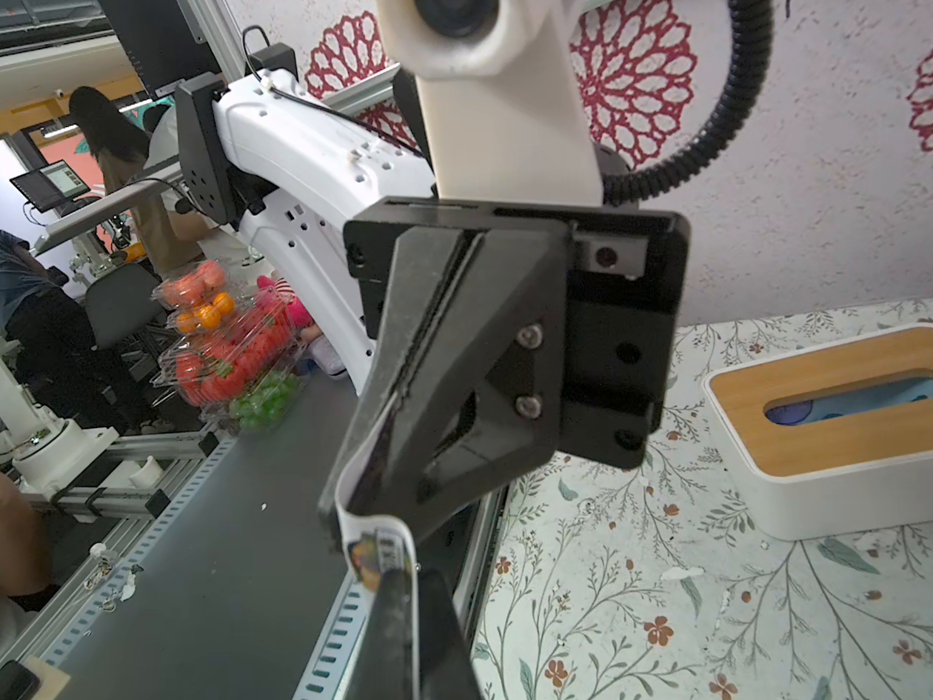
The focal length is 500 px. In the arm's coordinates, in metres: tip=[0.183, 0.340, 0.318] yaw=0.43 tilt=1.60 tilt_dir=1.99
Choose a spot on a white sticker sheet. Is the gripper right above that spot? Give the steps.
White sticker sheet: pixel (375, 547)
Going straight down, the gripper lands at: (416, 602)
Offset right in the image ≈ -0.003 m
Offset up in the image ≈ 0.001 m
Image right, in the arm's axes = (cos(yaw), sin(yaw)) = (cos(0.43), sin(0.43)) = (0.909, 0.417)
Image up, in the arm's axes = (-sin(yaw), cos(yaw)) = (-0.417, 0.909)
Move = offset right × image right + offset up × image up = -0.003 × (0.909, 0.417) + 0.001 × (-0.417, 0.909) = (-0.003, 0.000) m
Target = tip + move = (0.183, 0.340) + (-0.003, 0.000) = (0.180, 0.340) m
Distance to move = √((-0.003)² + 0.000²) = 0.003 m
Lined up (within 0.02 m)? 0.003 < 0.02, so yes
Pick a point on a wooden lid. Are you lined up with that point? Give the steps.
Wooden lid: pixel (886, 415)
Going straight down, the gripper lands at: (416, 602)
Offset right in the image ≈ 0.272 m
Offset up in the image ≈ 0.231 m
Image right, in the arm's axes = (cos(yaw), sin(yaw)) = (cos(0.43), sin(0.43)) = (0.909, 0.417)
Image up, in the arm's axes = (-sin(yaw), cos(yaw)) = (-0.417, 0.909)
Move = offset right × image right + offset up × image up = 0.272 × (0.909, 0.417) + 0.231 × (-0.417, 0.909) = (0.151, 0.323) m
Target = tip + move = (0.183, 0.340) + (0.151, 0.323) = (0.334, 0.663) m
Distance to move = √(0.151² + 0.323²) = 0.357 m
Lined up (within 0.02 m)? 0.357 ≥ 0.02, so no
